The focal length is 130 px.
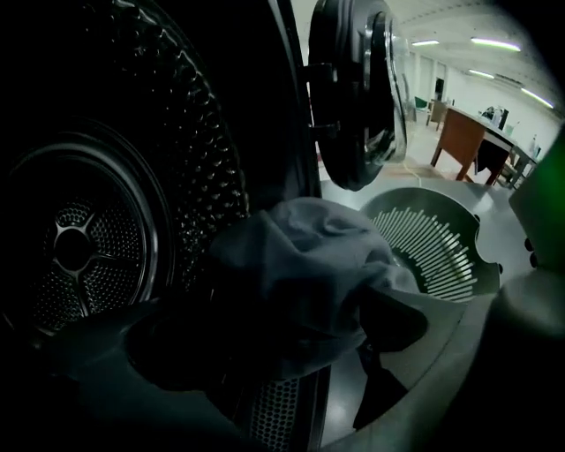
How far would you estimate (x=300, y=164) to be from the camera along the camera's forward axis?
0.146 meters

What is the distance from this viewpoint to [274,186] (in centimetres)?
16.8

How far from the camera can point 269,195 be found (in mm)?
177

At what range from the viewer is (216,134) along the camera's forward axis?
0.202 m

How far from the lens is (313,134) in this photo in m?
0.135

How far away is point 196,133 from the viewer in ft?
0.664

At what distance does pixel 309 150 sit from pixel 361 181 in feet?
0.507

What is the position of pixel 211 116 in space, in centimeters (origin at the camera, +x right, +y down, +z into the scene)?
(-13.1, -19.2, 17.6)

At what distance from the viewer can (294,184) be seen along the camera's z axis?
160 millimetres

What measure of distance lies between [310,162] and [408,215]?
0.314 meters

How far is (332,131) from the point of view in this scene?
133 mm

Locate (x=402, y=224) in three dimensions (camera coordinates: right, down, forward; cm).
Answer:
(32.0, -0.2, 30.2)

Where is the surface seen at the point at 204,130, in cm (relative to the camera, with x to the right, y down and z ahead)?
(-15.4, -18.0, 19.7)

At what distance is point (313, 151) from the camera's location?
15.0cm
